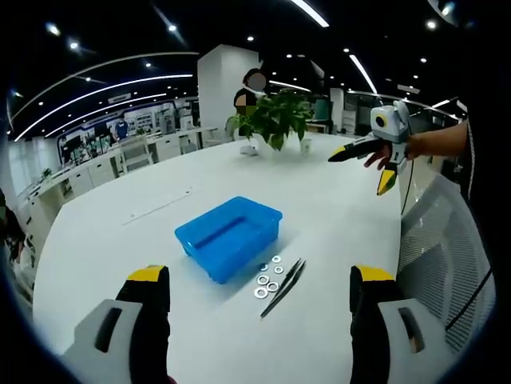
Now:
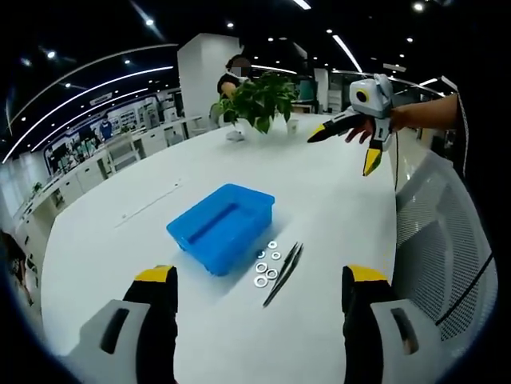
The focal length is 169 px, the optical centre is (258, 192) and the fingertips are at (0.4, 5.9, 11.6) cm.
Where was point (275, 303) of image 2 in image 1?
[274, 314]
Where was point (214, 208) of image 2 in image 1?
[222, 218]
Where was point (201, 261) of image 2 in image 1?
[205, 267]
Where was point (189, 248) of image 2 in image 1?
[194, 254]
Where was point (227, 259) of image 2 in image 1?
[230, 268]
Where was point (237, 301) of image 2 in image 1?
[237, 310]
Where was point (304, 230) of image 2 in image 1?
[309, 247]
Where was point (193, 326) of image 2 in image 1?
[190, 328]
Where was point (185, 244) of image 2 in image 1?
[191, 249]
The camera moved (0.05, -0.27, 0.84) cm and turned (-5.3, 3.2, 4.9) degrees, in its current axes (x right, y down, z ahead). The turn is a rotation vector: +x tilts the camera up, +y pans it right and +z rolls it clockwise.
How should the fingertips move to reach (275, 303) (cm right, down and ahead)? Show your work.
Match in image 1: (274, 314)
Lens distortion: too large to triangulate
Depth by eye: about 18.8 cm
Right of the camera: about 2.2 cm
Down from the camera: about 14.6 cm
From the fingertips = (right, down, depth) - fingertips = (2.2, 14.6, 18.8) - (0.4, 5.9, 11.6) = (1.8, 8.7, 7.2) cm
If I closed now, would that point be between the fingertips? no
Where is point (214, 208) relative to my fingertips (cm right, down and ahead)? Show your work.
Match in image 1: (222, 218)
Lens distortion: small
Without the rotation = (222, 218) rotated by (5.3, -3.2, -4.9) degrees = (214, 206)
Disparity in y = 206 - 208 = -2 px, too small to triangulate
Depth by eye: about 33.7 cm
Right of the camera: about -9.1 cm
Down from the camera: about 3.2 cm
From the fingertips = (right, down, depth) - fingertips = (-9.1, 3.2, 33.7) - (0.4, 5.9, 11.6) = (-9.5, -2.7, 22.1) cm
If I closed now, would that point be between the fingertips? no
